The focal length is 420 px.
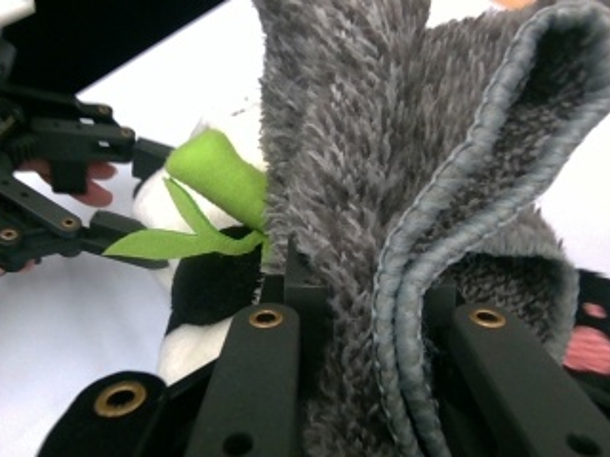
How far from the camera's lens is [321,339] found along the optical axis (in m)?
0.082

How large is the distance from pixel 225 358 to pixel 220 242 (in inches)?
2.91

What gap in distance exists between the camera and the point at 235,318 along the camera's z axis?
0.074 m

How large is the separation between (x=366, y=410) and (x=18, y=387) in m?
0.283

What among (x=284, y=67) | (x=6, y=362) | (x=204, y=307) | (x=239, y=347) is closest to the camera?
(x=239, y=347)

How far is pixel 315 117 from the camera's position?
0.292 feet

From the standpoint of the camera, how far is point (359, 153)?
0.280 feet

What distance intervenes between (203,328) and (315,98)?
78mm

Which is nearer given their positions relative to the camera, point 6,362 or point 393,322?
point 393,322

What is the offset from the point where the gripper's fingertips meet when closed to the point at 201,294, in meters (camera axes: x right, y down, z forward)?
(-0.046, 0.015, 0.022)

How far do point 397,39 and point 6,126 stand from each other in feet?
0.632

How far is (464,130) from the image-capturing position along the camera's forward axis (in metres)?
0.082

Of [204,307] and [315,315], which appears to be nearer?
[315,315]

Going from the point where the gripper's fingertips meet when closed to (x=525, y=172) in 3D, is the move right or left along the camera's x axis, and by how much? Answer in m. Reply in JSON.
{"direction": "right", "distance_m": 0.030}

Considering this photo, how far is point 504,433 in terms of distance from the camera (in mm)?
52

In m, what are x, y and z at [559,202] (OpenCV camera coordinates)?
(0.151, -0.015, 0.240)

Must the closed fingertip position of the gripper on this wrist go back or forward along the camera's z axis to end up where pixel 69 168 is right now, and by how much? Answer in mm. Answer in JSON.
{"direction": "forward", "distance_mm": 124}

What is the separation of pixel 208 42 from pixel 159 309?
0.865ft

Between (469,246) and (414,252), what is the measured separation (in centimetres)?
1.0

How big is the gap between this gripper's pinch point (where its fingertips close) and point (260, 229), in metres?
0.033

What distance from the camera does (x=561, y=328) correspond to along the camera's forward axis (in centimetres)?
10.0

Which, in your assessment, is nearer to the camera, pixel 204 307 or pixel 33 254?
pixel 204 307

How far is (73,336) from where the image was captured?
0.280m

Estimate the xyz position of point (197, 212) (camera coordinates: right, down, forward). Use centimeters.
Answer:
(-3.7, -0.6, 14.4)

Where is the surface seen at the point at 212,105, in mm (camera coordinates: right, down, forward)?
(-79, -105, 356)

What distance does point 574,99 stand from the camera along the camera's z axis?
0.076 meters

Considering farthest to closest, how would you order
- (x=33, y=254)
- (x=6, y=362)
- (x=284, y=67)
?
(x=6, y=362), (x=33, y=254), (x=284, y=67)
